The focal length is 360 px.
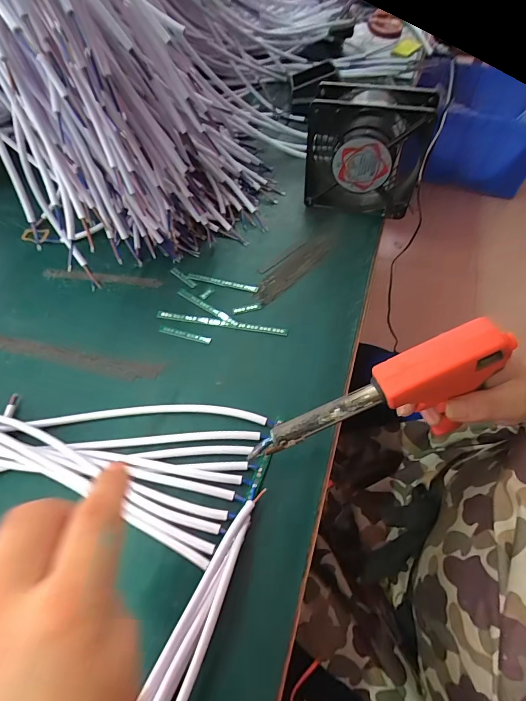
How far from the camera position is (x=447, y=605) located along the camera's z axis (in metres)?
0.272

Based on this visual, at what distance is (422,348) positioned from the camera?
0.244 metres

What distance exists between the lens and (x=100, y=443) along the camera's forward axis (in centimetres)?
30.4

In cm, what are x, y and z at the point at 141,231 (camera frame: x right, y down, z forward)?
(-13.9, -13.7, 41.5)

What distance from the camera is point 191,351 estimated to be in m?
0.350

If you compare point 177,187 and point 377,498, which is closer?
point 177,187

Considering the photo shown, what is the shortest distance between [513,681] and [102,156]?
18.62 inches

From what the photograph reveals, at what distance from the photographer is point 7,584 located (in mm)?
136

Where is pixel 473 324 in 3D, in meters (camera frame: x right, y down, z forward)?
(0.137, -0.017, 0.236)

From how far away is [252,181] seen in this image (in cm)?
45.4

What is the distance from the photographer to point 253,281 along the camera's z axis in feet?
1.286

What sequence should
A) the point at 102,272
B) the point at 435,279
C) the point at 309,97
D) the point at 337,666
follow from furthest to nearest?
the point at 435,279 → the point at 309,97 → the point at 102,272 → the point at 337,666

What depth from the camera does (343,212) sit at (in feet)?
1.441

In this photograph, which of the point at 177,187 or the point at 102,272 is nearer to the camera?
the point at 177,187

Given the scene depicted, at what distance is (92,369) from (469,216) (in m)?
1.636

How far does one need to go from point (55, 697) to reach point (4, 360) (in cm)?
32.4

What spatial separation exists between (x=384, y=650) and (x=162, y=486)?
10.59 inches

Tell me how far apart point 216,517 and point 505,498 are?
8.23 inches

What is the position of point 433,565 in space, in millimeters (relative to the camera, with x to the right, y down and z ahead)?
(141, 178, 301)

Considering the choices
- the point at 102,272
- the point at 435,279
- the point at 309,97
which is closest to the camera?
the point at 102,272

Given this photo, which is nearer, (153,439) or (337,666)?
(153,439)

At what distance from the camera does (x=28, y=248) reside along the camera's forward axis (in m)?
0.447

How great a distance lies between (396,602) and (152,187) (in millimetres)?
465
